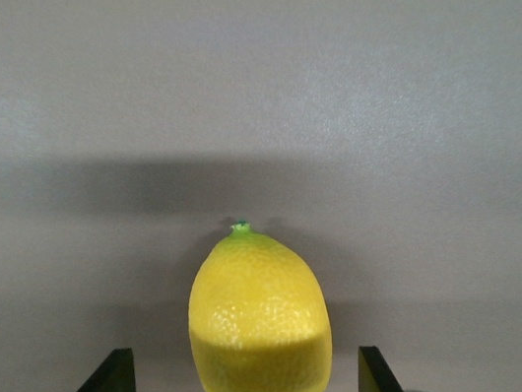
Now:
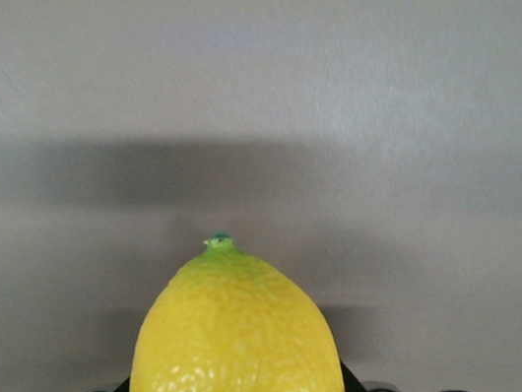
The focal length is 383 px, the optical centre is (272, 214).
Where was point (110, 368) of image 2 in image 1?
[120, 307]
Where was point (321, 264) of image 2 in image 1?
[301, 209]
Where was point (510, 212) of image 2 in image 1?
[464, 159]
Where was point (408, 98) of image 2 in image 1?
[370, 62]
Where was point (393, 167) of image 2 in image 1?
[360, 122]
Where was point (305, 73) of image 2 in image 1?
[282, 43]
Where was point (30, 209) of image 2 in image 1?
[50, 166]
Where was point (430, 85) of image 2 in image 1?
[389, 50]
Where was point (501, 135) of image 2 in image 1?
[453, 92]
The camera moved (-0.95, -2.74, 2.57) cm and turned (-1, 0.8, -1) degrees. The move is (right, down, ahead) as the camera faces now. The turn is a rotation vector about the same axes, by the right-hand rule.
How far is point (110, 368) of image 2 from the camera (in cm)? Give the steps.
In image 1: (120, 307)
Lens distortion: small
Without the rotation = (120, 307) rotated by (1, -0.8, 1) degrees = (113, 298)
Shift in y = 298 − 368 = -70 px
Pixels from centre = 298 − 214 = 84 px
Depth = (focal length × move down − pixels from centre × move ahead) ÷ shift = (383 × (-2.74) − 84 × 2.57) ÷ (-70) = (-1049.42 − 215.88) ÷ (-70) = -1265.3 ÷ (-70) = 18.1 cm
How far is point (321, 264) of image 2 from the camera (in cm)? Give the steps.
In image 1: (301, 209)
Lens distortion: small
Without the rotation = (301, 209) rotated by (1, -0.8, 1) degrees = (296, 203)
Shift in y = 203 − 264 = -61 px
Pixels from centre = 203 − 214 = -11 px
Depth = (focal length × move down − pixels from centre × move ahead) ÷ shift = (383 × (-2.74) − (-11) × 2.57) ÷ (-61) = (-1049.42 − (-28.27)) ÷ (-61) = -1021.15 ÷ (-61) = 16.7 cm
